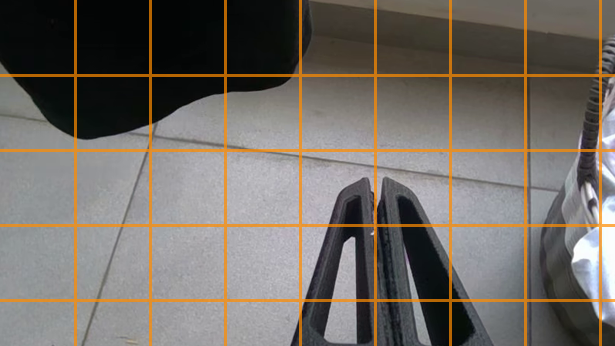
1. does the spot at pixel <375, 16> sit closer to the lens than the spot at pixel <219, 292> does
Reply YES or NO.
NO.
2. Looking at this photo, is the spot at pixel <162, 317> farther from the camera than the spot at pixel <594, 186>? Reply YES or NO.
YES.
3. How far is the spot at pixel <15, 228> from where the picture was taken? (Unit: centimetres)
73.4
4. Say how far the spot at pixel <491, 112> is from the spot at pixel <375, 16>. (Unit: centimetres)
24.2
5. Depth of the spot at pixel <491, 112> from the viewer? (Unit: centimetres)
81.3
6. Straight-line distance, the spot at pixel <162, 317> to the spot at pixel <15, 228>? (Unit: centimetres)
26.0
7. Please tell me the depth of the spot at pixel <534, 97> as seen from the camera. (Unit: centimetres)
82.6
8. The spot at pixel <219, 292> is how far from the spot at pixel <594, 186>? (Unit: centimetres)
48.3
